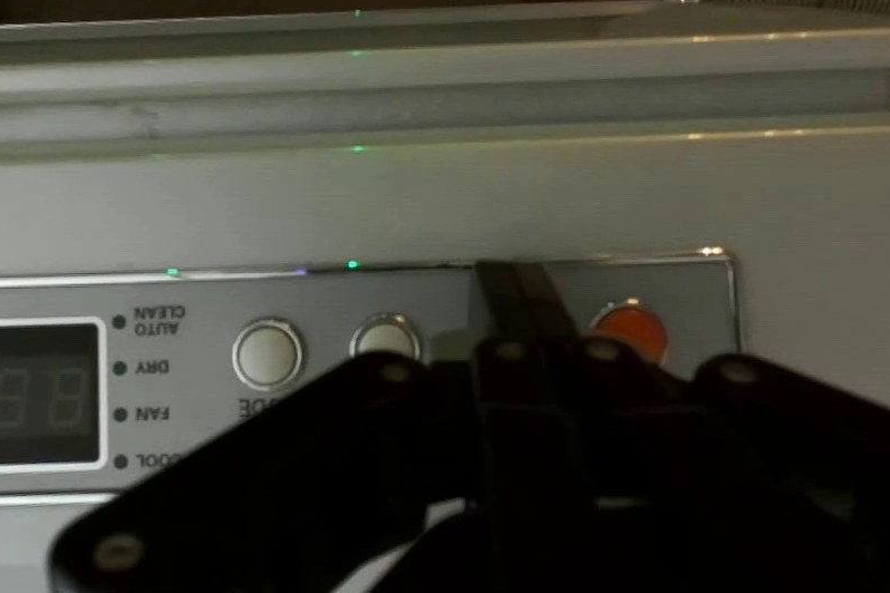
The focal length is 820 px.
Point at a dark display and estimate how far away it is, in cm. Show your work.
Pixel: (6, 384)
Endpoints: (6, 327), (9, 465)
Size in pixels = √((9 − 6)² + (465 − 327)²) = 138 px
True size ≈ 3.0 cm
Distance = focal length × true size ÷ size in pixels = 820 × 3.0 ÷ 138 = 17.8 cm
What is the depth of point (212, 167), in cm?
18.2
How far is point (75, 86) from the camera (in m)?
0.191
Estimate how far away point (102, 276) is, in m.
0.180
